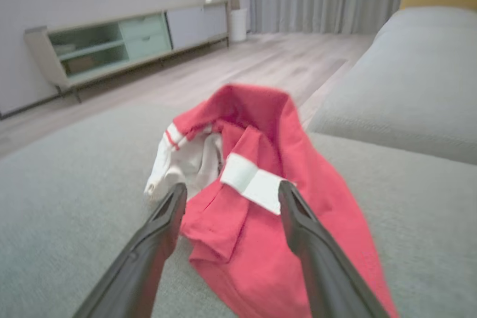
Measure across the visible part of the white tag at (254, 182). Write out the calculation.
Actual span ≈ 2.6 cm
Opposite edges: (247, 198), (262, 169)
Span in pixels = √((262 - 247)² + (198 - 169)²) = 33 px
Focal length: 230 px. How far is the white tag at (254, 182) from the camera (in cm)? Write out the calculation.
Distance = focal length × actual span / span in pixels = 230 × 2.6 / 33 = 18.1 cm
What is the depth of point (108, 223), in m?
0.22
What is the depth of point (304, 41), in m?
2.63
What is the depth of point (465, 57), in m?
0.55
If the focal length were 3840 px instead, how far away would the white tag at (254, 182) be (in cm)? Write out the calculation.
Distance = focal length × actual span / span in pixels = 3840 × 2.6 / 33 = 302.5 cm
